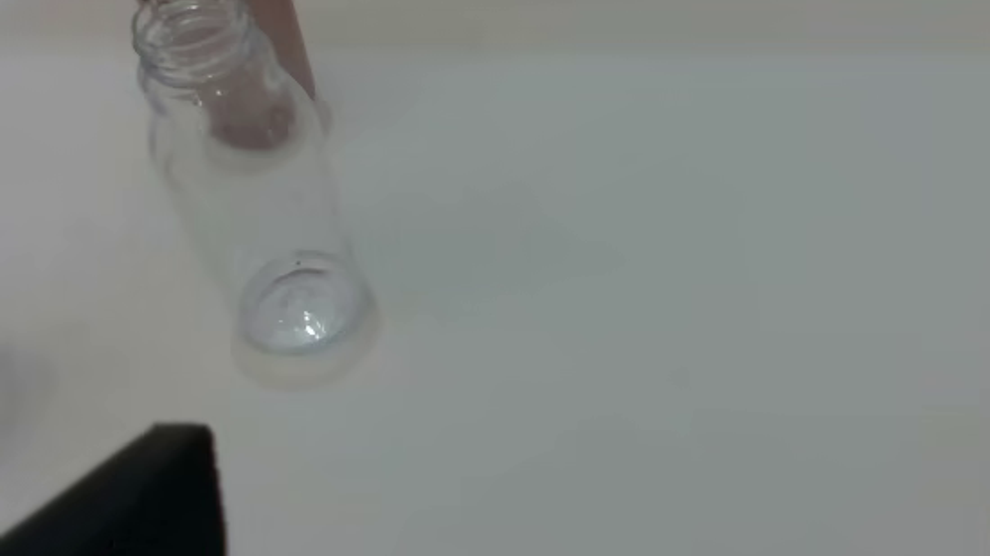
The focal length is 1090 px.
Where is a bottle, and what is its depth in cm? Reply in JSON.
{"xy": [234, 134], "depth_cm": 38.7}
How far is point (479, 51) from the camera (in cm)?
59.9
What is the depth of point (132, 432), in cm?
43.8
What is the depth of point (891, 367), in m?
0.446
